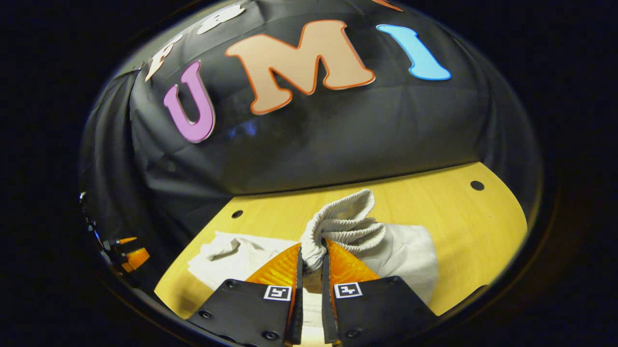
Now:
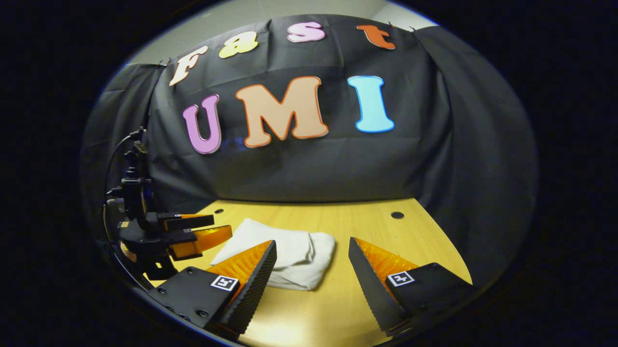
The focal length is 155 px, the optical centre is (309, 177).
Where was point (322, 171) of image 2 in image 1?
[379, 135]
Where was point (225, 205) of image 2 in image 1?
[245, 204]
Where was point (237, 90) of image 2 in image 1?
[226, 48]
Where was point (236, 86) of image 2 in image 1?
[224, 47]
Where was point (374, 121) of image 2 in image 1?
[429, 68]
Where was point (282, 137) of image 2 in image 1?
[309, 89]
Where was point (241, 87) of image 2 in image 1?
[232, 44]
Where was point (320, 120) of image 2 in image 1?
[361, 64]
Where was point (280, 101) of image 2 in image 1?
[295, 46]
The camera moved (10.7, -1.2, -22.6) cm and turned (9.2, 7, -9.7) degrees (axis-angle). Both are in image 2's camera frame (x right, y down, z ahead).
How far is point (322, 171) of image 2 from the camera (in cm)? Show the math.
In image 1: (379, 135)
Lens distortion: too large to triangulate
Depth: about 65.2 cm
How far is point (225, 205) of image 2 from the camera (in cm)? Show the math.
In image 1: (245, 204)
Lens distortion: too large to triangulate
Depth: about 77.5 cm
